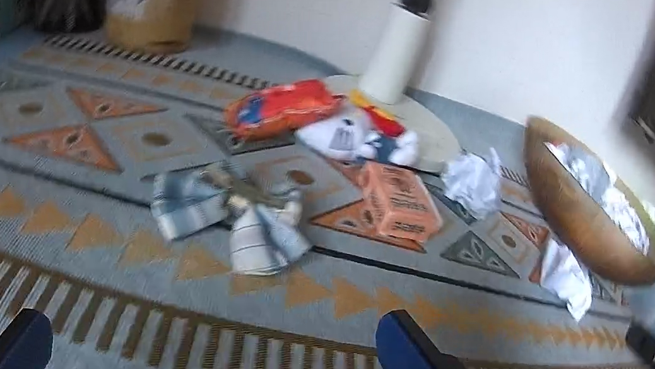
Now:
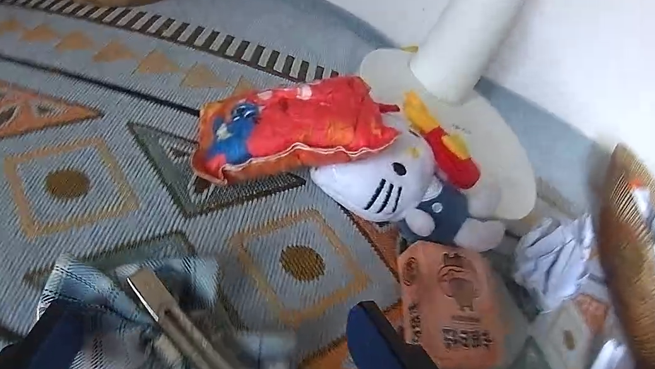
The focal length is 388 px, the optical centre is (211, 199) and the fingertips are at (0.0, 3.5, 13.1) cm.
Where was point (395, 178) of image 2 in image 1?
[346, 127]
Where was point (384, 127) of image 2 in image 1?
[335, 100]
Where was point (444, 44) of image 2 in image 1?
[378, 62]
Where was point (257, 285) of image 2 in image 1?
[276, 185]
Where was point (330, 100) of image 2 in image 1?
[303, 89]
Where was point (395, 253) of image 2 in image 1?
[355, 176]
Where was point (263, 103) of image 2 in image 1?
[264, 95]
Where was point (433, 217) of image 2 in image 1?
[375, 149]
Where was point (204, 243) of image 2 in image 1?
[242, 166]
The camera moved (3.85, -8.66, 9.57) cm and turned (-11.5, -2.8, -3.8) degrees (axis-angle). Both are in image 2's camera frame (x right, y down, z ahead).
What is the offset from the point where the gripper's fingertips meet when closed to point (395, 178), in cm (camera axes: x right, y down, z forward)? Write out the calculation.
Match in image 1: (346, 127)
Lens distortion: significant, but it mostly cancels in the depth
With the camera's turn undone = (346, 127) rotated by (11.5, 2.8, 3.8) degrees = (384, 51)
Parallax in y = 51 - 178 = -127 px
Pixels from centre = 51 - 199 = -148 px
Depth = (focal length × move down - pixels from centre × move ahead) / parallax = (388 × (-8.66) - (-148) × 9.57) / (-127) = (-3360.08 - (-1416.36)) / (-127) = -1943.72 / (-127) = 15.3 cm
Right of the camera ≈ 7.9 cm
Down from the camera ≈ -0.9 cm
Offset = (right, down, depth) - fingertips = (7.9, -0.9, 15.3) - (0.0, 3.5, 13.1) = (7.9, -4.4, 2.2) cm
Is that point where the fingertips would close? no
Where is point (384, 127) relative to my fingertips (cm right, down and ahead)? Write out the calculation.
Match in image 1: (335, 100)
Lens distortion: significant, but it mostly cancels in the depth
With the camera's turn undone = (335, 100) rotated by (11.5, 2.8, 3.8) degrees = (376, 19)
Parallax in y = 19 - 127 = -108 px
Pixels from centre = 19 - 199 = -180 px
Depth = (focal length × move down - pixels from centre × move ahead) / parallax = (388 × (-8.66) - (-180) × 9.57) / (-108) = (-3360.08 - (-1722.6)) / (-108) = -1637.48 / (-108) = 15.2 cm
Right of the camera ≈ 7.4 cm
Down from the camera ≈ -3.1 cm
Offset = (right, down, depth) - fingertips = (7.4, -3.1, 15.2) - (0.0, 3.5, 13.1) = (7.4, -6.6, 2.1) cm
Is that point where the fingertips would close? no
